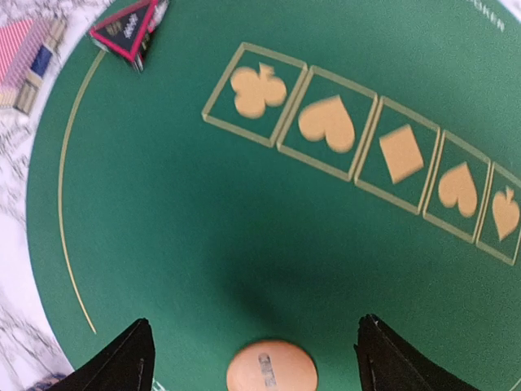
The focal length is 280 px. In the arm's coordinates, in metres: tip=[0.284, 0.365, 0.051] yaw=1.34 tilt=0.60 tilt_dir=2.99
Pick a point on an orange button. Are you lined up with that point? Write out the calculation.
Orange button: at (270, 367)
Spot straight below the gripper: (260, 306)
Gap right in the picture ≈ 0.005 m
Gap up in the picture ≈ -0.034 m
Picture right, in the arm's axes = (cos(yaw), sin(yaw)) = (cos(1.34), sin(1.34)) = (0.229, 0.973)
Picture up, in the arm's axes = (-sin(yaw), cos(yaw)) = (-0.973, 0.229)
Move = gap right × picture right + gap up × picture up = 0.005 × (0.229, 0.973) + (-0.034) × (-0.973, 0.229) = (0.034, -0.003) m
New position = tip + move = (0.284, 0.365) + (0.034, -0.003) = (0.318, 0.362) m
Distance to move = √(0.034² + (-0.003)²) = 0.034 m
Lined up (within 0.02 m)? 0.034 ≥ 0.02, so no
